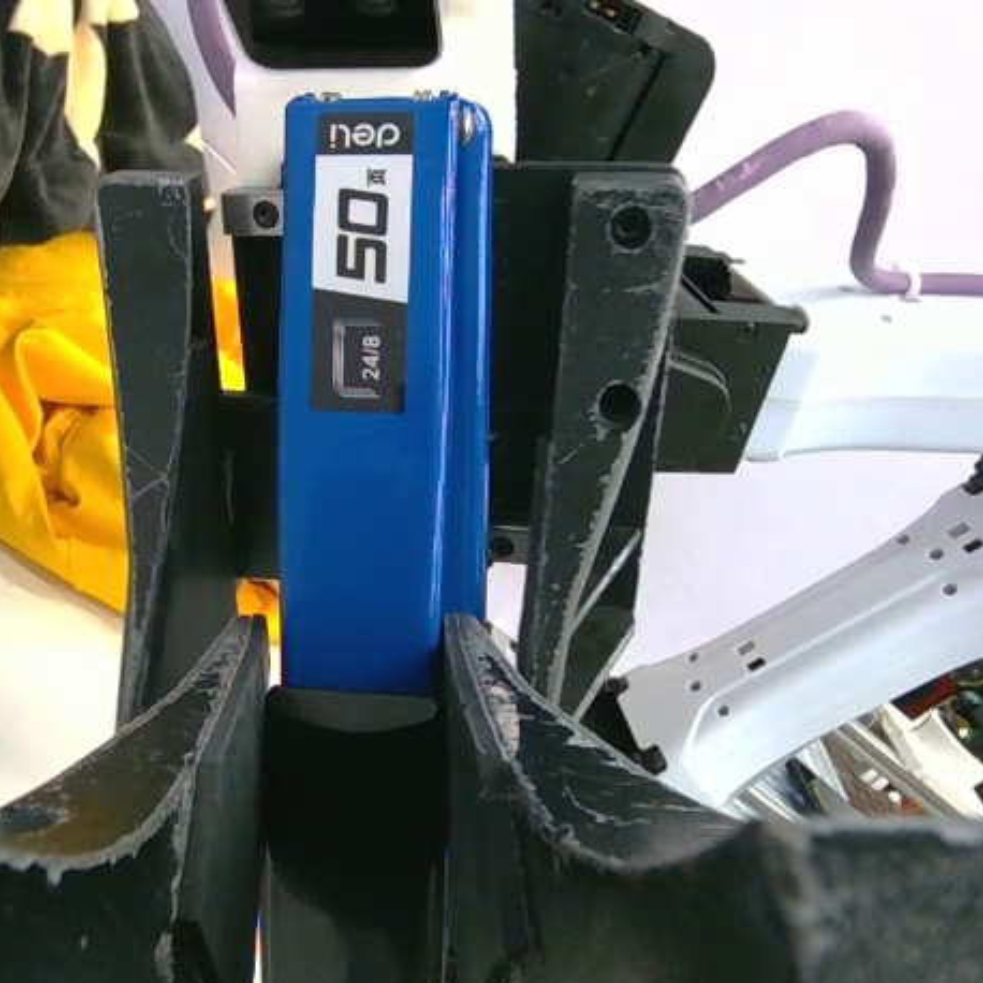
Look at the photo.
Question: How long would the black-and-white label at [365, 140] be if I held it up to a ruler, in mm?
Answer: 40 millimeters, roughly.

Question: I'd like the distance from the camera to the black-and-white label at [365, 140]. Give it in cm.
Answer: It's about 12.5 centimeters away.

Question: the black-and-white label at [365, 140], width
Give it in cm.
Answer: It's about 1.3 centimeters across.

